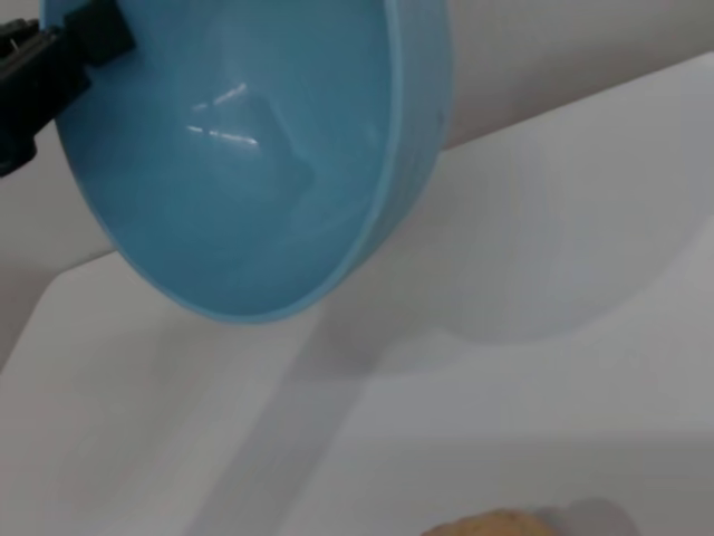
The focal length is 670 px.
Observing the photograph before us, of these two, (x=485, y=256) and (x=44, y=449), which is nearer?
(x=485, y=256)

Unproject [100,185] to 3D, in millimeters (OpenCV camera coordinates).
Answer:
(-101, -32, 261)

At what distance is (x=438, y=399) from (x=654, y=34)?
0.21 m

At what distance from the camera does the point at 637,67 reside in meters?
0.36

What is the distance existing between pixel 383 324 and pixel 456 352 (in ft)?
0.18

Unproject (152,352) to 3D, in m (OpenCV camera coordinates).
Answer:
(-0.159, 0.062, 0.507)

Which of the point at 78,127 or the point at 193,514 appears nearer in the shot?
the point at 78,127

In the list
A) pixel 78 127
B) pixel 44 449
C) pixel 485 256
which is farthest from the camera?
pixel 44 449

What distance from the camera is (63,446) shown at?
512 millimetres

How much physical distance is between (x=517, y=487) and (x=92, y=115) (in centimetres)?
22.3

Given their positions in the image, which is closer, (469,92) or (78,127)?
(78,127)

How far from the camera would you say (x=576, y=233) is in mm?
322

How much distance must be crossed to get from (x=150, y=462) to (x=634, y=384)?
30.6 centimetres

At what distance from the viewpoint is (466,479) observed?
0.29m

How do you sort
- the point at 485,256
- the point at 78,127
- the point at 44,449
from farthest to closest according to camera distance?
the point at 44,449, the point at 485,256, the point at 78,127

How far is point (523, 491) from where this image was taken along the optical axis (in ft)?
0.91

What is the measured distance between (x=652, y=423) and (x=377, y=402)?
137mm

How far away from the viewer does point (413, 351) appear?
354 millimetres

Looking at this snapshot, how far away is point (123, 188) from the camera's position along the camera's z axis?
265 mm

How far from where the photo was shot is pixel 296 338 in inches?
16.40

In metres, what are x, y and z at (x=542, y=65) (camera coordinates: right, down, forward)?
(0.093, -0.107, 0.357)

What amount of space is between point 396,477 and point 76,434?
0.30 meters

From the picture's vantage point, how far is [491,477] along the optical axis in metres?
0.29
